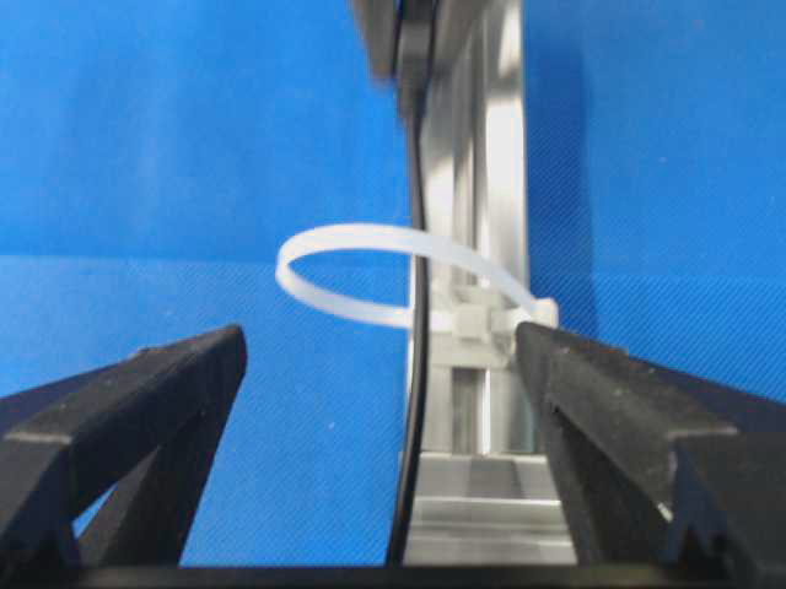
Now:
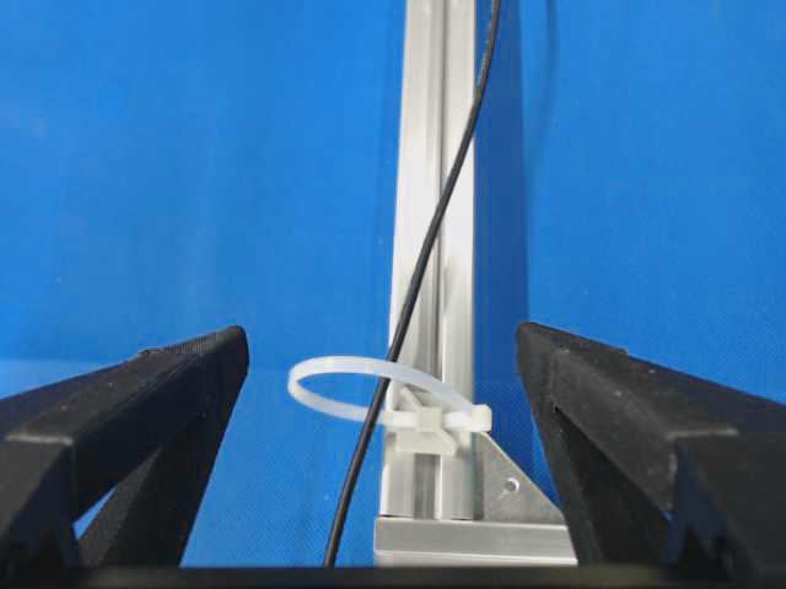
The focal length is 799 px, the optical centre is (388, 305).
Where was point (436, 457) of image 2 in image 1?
[479, 371]
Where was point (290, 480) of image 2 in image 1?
[285, 402]
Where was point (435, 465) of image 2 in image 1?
[477, 383]
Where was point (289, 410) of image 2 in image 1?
[282, 313]
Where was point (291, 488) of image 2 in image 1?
[286, 413]
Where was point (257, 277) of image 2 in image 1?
[238, 145]
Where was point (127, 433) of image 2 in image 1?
on the gripper
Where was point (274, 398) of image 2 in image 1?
[263, 298]
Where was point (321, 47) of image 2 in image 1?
out of view
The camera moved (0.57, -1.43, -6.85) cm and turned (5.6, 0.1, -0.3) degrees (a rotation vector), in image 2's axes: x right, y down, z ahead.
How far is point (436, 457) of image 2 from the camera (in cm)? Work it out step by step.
Match in image 1: (479, 371)
Lens distortion: small
Without the rotation = (479, 371) rotated by (-5.6, -0.1, 0.3) degrees = (478, 451)
Disparity in x = 478 - 436 = 42 px
Pixels from centre = 478 - 388 = 90 px
Depth = (focal length * move right - pixels from centre * move ahead) / disparity = (799 * 0.57 - 90 * (-6.85)) / 42 = (455.43 - (-616.5)) / 42 = 1071.93 / 42 = 25.5 cm
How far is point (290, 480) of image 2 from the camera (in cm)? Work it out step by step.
Match in image 1: (285, 402)
Lens distortion: small
Without the rotation = (285, 402) rotated by (-5.6, -0.1, 0.3) degrees = (281, 482)
Disparity in x = 281 - 290 = -9 px, too small to triangulate
Depth: about 28.3 cm
